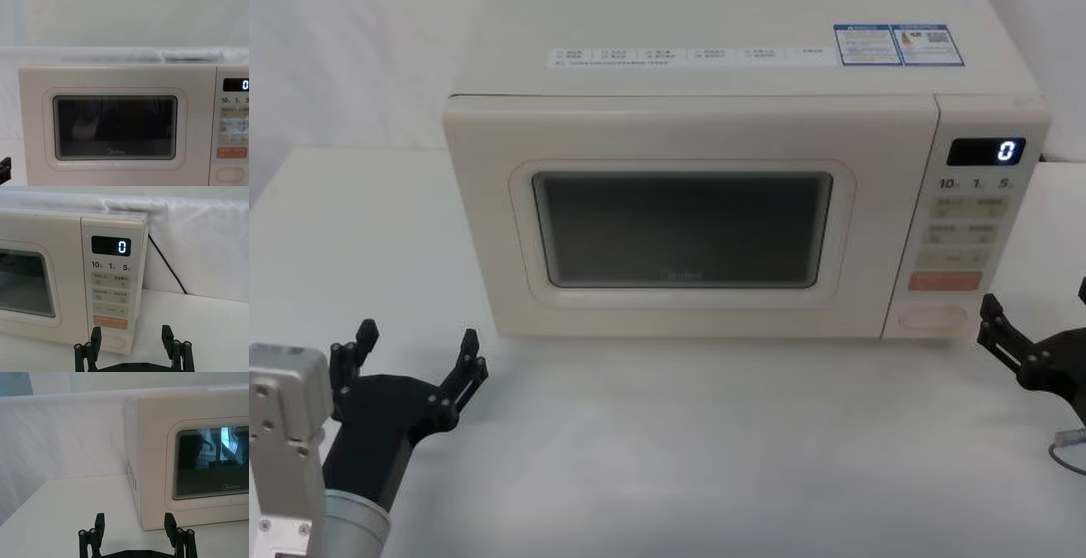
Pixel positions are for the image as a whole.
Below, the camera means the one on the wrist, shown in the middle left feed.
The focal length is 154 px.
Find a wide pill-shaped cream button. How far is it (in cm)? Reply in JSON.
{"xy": [113, 342], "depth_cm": 28.9}
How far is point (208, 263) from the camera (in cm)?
46.6
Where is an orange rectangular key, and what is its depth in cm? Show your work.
Pixel: (110, 323)
Edge pixels: (93, 319), (127, 324)
Apparent span = sqrt((127 - 93)^2 + (324 - 319)^2) = 34 px
Actual span: about 6.1 cm
Depth = focal length * actual span / apparent span = 154 * 6.1 / 34 = 27.6 cm
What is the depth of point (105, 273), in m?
0.226
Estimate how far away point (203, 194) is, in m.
0.435
